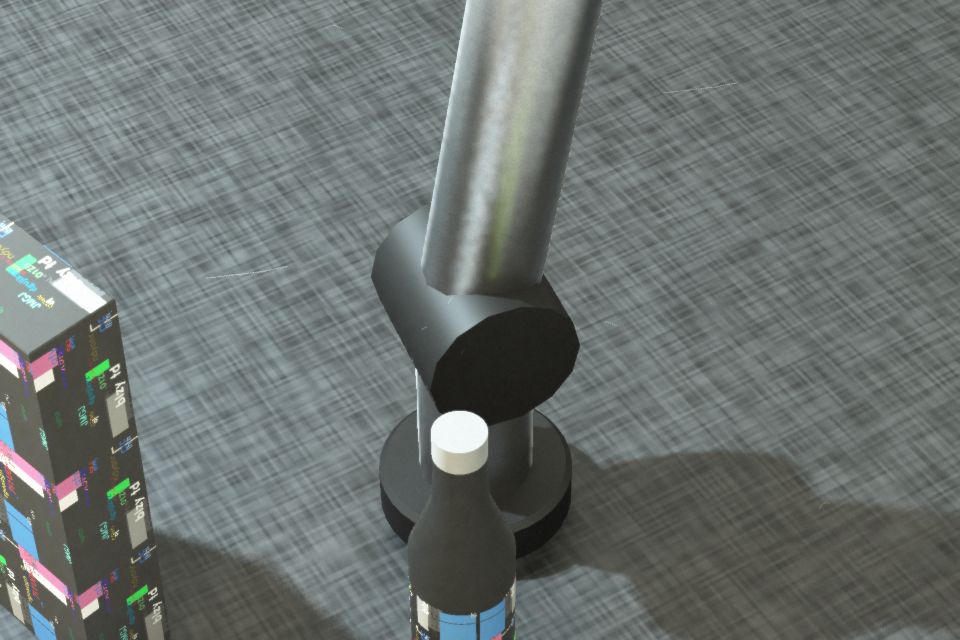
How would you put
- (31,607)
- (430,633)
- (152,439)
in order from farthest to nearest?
(152,439), (31,607), (430,633)

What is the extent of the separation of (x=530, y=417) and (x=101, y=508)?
0.918ft

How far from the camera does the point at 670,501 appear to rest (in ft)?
4.880

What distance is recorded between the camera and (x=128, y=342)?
5.224 feet

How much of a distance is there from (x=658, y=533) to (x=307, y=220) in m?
0.379

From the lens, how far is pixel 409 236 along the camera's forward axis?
1.364m

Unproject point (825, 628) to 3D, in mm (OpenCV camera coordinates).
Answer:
(211, 188, 1415)

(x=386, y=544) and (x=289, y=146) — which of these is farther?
(x=289, y=146)

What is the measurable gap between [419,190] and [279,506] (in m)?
0.315

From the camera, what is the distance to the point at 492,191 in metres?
1.270

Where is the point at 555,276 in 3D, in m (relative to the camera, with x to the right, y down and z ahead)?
(0.053, -0.031, 1.636)

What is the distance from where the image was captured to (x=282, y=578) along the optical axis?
1445 mm

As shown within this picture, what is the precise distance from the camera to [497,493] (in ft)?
4.726

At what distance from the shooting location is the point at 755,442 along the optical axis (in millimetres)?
1523

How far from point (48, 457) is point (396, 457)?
0.958 ft

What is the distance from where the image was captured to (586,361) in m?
1.576

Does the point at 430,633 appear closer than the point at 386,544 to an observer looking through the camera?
Yes

